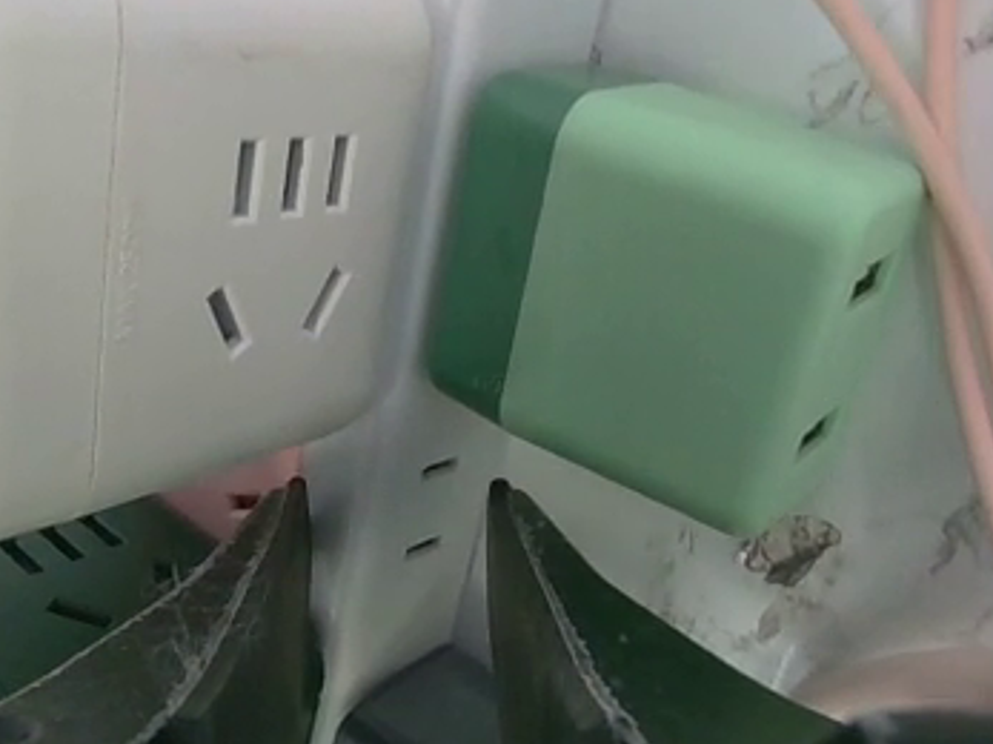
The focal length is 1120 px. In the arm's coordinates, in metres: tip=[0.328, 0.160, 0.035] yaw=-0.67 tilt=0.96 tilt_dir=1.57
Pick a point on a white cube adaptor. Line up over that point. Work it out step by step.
White cube adaptor: at (47, 170)
Going straight down, the gripper lands at: (398, 513)
Error right in the picture ≈ 0.012 m (measured in the arm's xy plane; from this camera angle, the point appears left of the landing spot)
Error up in the picture ≈ 0.046 m
Picture right, in the arm's axes = (cos(yaw), sin(yaw)) = (cos(-0.67), sin(-0.67)) = (0.784, -0.621)
Picture up, in the arm's axes = (-sin(yaw), cos(yaw)) = (0.621, 0.784)
Move = error right × picture right + error up × picture up = 0.012 × (0.784, -0.621) + 0.046 × (0.621, 0.784) = (0.038, 0.029) m
New position = tip + move = (0.328, 0.160) + (0.038, 0.029) = (0.366, 0.189) m
Distance to move = √(0.038² + 0.029²) = 0.048 m
Already lined up (within 0.02 m)? 0.048 ≥ 0.02, so no
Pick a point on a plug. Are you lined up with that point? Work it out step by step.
Plug: at (676, 261)
Going straight down, the gripper lands at: (398, 513)
Error right in the picture ≈ 0.043 m
Error up in the picture ≈ 0.036 m
Picture right, in the arm's axes = (cos(yaw), sin(yaw)) = (cos(-0.67), sin(-0.67)) = (0.784, -0.621)
Picture up, in the arm's axes = (-sin(yaw), cos(yaw)) = (0.621, 0.784)
Move = error right × picture right + error up × picture up = 0.043 × (0.784, -0.621) + 0.036 × (0.621, 0.784) = (0.056, 0.002) m
New position = tip + move = (0.328, 0.160) + (0.056, 0.002) = (0.384, 0.162) m
Distance to move = √(0.056² + 0.002²) = 0.056 m
Lined up (within 0.02 m)? 0.056 ≥ 0.02, so no
